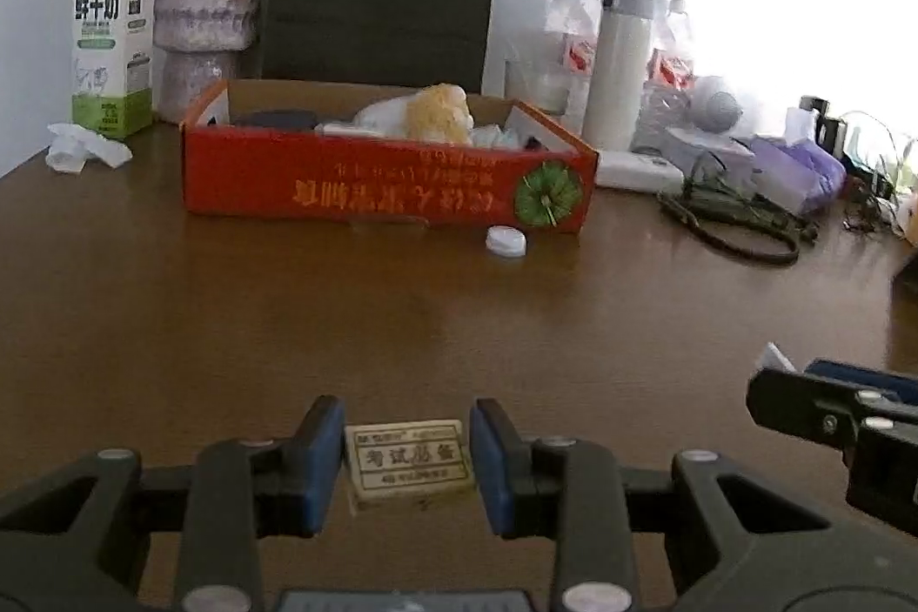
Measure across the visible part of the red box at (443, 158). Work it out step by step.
Actual size ~ 32.5 cm
Edges: (182, 145), (598, 166)
Apparent size = sqrt((598 - 182)**2 + (166 - 145)**2) = 417 px
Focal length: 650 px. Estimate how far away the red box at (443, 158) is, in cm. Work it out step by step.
Depth = focal length * actual size / apparent size = 650 * 32.5 / 417 = 50.7 cm
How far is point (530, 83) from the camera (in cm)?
76.8
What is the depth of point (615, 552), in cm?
6.8
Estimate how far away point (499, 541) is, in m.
0.233
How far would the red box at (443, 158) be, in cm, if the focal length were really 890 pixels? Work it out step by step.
Depth = focal length * actual size / apparent size = 890 * 32.5 / 417 = 69.4 cm
